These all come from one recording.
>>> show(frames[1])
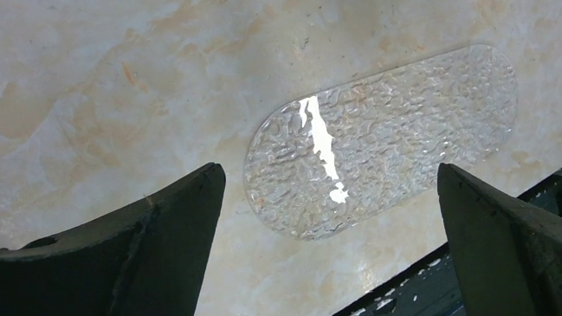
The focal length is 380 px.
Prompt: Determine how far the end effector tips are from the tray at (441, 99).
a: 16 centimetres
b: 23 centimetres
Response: b

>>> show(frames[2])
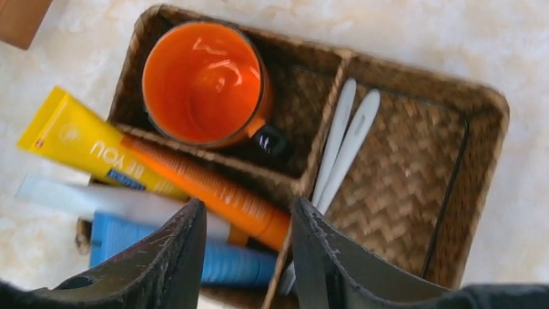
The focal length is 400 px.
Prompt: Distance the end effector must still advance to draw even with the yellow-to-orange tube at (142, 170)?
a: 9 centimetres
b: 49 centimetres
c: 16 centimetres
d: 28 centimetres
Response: a

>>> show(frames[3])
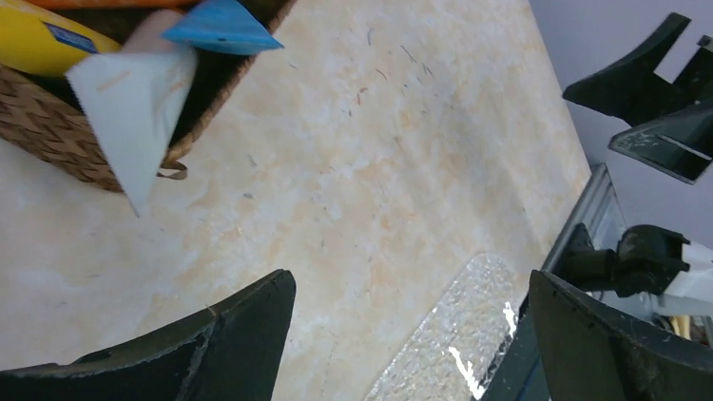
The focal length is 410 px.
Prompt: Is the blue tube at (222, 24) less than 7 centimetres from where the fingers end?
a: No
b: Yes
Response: a

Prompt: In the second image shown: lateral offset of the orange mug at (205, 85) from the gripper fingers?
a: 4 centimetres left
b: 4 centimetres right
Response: a

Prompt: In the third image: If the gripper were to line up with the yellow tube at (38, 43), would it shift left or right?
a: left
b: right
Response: a

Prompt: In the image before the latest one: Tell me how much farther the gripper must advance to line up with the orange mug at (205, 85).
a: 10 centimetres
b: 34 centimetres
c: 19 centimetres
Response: c

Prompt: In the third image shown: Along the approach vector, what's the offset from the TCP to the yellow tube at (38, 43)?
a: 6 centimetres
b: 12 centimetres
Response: a

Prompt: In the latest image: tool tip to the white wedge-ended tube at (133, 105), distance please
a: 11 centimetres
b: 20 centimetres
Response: a

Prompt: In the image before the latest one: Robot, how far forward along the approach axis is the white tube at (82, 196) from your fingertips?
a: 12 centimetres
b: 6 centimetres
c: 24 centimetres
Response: b

